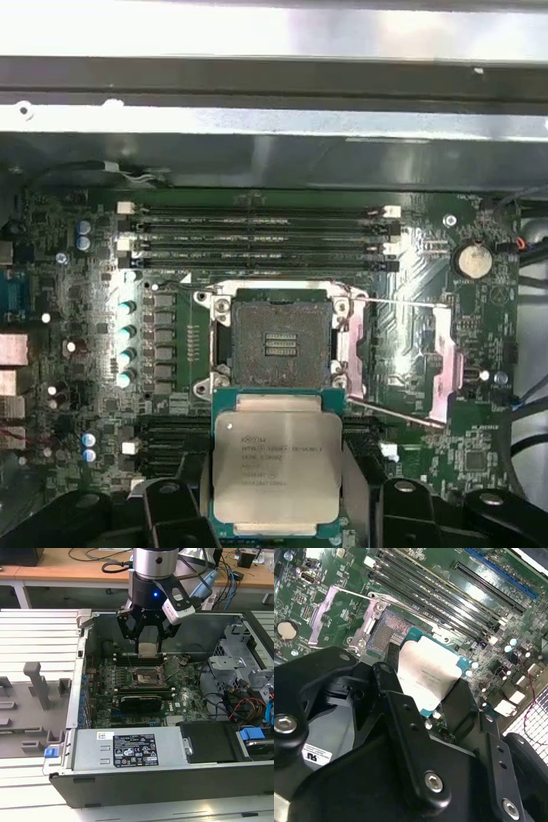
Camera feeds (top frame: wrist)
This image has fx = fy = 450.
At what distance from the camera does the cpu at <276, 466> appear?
146 millimetres
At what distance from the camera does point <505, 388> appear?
283 millimetres
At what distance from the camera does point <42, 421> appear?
262 millimetres
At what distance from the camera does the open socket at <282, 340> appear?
271 millimetres
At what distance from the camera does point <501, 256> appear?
281 millimetres
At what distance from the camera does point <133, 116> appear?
116 millimetres
